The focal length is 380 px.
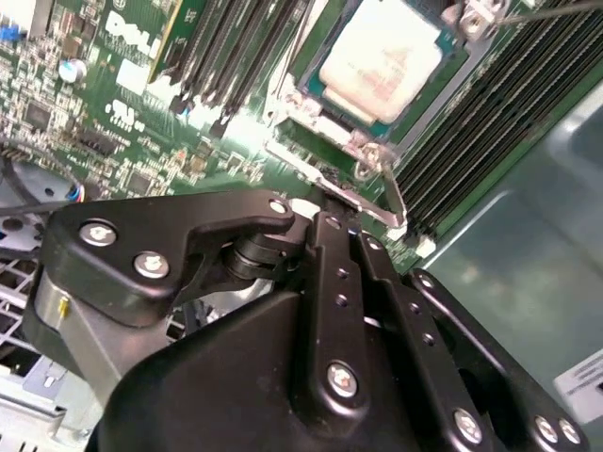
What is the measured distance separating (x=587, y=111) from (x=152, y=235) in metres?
0.199

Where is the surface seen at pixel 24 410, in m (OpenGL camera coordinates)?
(-0.138, -0.093, -0.185)

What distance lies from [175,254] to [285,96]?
0.120 meters

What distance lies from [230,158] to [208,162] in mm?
12

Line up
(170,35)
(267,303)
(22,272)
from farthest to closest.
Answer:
(22,272)
(170,35)
(267,303)

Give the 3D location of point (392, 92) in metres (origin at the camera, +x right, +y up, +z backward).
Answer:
(0.042, 0.060, -0.170)

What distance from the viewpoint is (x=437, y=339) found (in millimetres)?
86

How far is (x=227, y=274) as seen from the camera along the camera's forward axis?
110mm

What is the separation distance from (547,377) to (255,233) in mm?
115

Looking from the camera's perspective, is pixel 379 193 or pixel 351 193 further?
pixel 379 193

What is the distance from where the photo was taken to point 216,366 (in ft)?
0.204

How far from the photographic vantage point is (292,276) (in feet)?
0.367

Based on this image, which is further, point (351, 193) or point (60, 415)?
point (60, 415)

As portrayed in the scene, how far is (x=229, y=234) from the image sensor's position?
0.099m

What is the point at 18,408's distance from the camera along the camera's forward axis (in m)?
0.185

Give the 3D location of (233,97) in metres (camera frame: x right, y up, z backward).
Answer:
(-0.032, 0.061, -0.179)

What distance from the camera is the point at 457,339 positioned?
0.337 ft

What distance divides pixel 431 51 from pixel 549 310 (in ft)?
0.382

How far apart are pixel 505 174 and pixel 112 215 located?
0.190m

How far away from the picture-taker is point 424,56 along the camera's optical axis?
16.2 cm

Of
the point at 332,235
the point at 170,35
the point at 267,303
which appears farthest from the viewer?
the point at 170,35

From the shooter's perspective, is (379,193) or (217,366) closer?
(217,366)

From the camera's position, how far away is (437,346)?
8.3 centimetres
